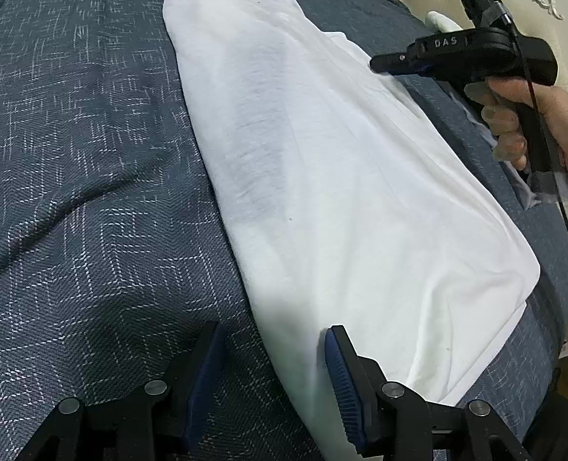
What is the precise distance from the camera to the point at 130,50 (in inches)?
6.09

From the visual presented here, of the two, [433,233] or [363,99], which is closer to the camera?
[433,233]

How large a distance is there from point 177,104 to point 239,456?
7.00 inches

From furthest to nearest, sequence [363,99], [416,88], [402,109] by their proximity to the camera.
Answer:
[416,88] → [402,109] → [363,99]

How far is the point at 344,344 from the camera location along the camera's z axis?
10.1 centimetres

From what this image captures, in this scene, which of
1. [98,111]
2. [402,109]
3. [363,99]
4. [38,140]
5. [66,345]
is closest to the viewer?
[66,345]

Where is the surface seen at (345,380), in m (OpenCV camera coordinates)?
(0.019, 0.046, 0.084)

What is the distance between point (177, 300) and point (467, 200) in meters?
0.224

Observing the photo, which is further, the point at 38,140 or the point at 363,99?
the point at 363,99

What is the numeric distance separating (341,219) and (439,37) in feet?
0.606

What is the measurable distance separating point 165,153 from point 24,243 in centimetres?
8.0

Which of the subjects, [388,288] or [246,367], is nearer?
[246,367]

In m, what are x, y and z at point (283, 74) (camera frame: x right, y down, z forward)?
(0.000, -0.103, 0.179)

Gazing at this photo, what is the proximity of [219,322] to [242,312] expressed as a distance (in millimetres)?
19

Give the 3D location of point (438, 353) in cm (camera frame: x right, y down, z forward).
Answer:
(8.5, 6.5, 13.8)

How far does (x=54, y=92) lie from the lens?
117 mm

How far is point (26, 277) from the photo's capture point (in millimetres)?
82

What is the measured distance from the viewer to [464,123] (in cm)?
39.7

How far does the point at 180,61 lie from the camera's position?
0.168 meters

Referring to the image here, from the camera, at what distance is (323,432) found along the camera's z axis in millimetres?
102

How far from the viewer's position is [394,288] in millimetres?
149

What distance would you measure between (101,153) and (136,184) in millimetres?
25

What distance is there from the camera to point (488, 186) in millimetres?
321
